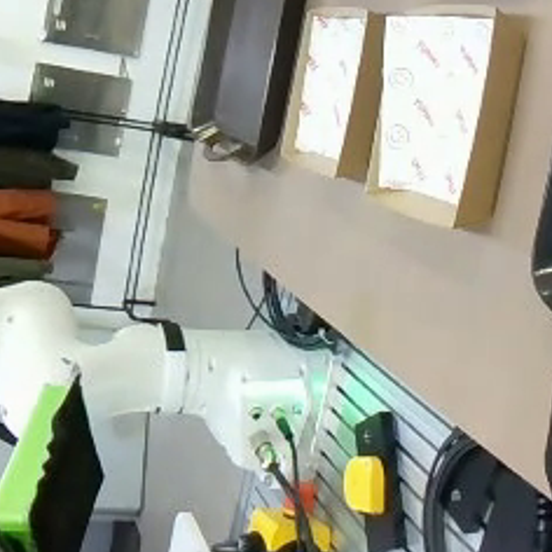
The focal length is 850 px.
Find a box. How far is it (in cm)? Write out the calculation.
Location: (410, 101)
Edges: (423, 220), (460, 8)
Span in pixels = √((460 - 423)² + (220 - 8)²) = 215 px
Physical span ≈ 15.0 cm
Distance = focal length · physical span / span in pixels = 850 · 15.0 / 215 = 59.3 cm
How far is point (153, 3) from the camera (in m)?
4.12
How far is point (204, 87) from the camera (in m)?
1.14
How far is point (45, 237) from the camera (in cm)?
390.1
